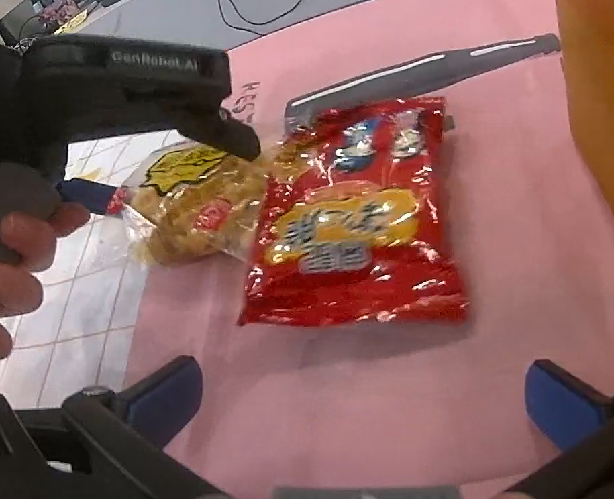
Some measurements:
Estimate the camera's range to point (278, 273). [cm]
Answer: 18.5
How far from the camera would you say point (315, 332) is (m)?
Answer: 0.198
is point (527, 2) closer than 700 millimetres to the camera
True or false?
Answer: true
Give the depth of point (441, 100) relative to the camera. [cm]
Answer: 21.5
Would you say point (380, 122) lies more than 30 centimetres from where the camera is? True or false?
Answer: false
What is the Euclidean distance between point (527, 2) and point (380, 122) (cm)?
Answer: 17.3
